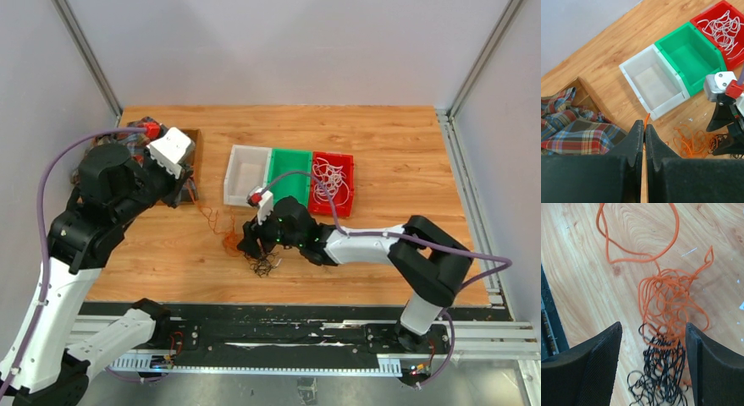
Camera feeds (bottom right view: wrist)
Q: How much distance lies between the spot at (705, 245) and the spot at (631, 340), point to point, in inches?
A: Close to 6.0 inches.
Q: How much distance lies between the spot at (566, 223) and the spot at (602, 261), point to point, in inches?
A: Close to 4.6 inches.
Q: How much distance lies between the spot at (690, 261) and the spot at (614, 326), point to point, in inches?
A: Close to 5.5 inches.
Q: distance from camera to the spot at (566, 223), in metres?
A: Somewhere near 0.332 metres.
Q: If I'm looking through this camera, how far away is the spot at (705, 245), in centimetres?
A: Its depth is about 22.1 centimetres.
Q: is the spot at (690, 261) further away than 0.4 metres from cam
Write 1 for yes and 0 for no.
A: 0
